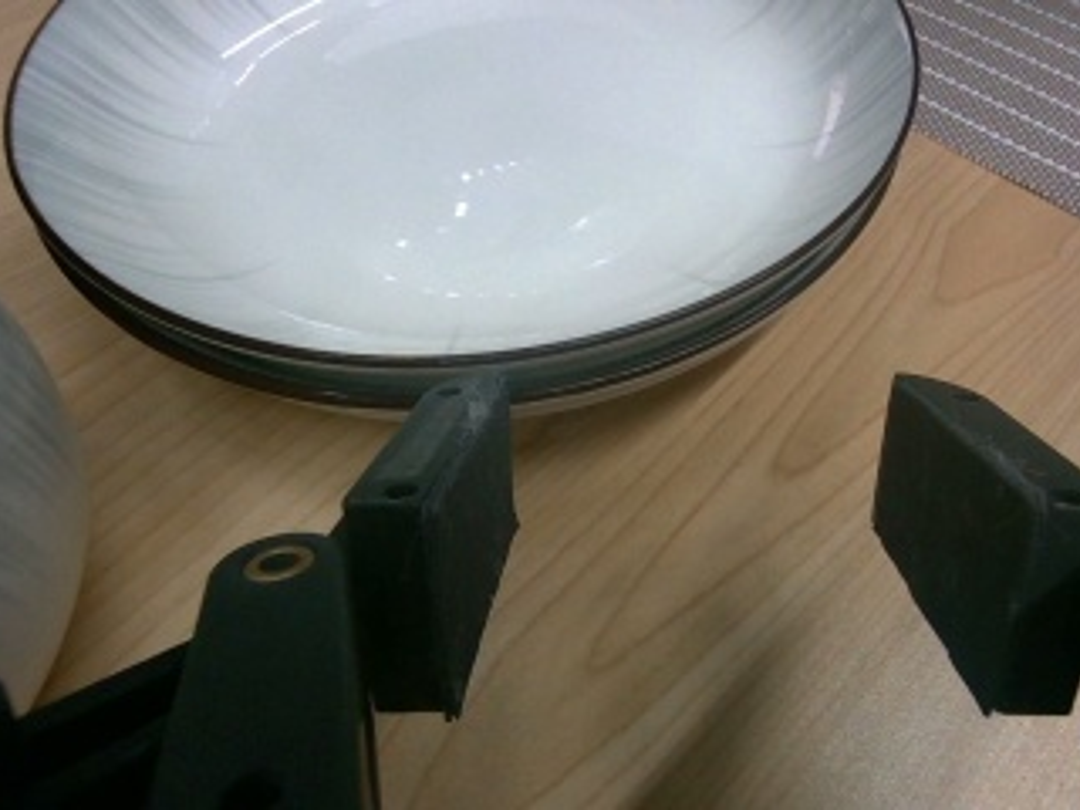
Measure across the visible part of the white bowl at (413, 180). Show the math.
Real size ≈ 14.8 cm
Edges: (18, 182), (882, 182)
Size in pixels = 882 - 18 = 864 px
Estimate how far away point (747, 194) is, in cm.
16.1
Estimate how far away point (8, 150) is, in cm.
12.8
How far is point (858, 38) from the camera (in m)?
0.163
